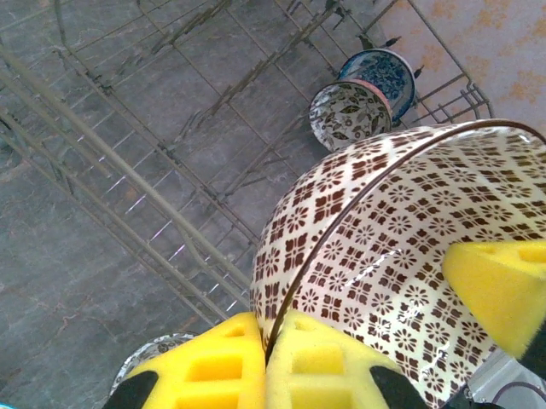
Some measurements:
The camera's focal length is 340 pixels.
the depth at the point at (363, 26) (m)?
0.664 metres

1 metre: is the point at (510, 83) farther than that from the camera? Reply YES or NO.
NO

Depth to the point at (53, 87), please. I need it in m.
0.392 metres

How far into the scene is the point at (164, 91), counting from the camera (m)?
0.450 metres

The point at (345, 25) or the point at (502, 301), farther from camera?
the point at (345, 25)

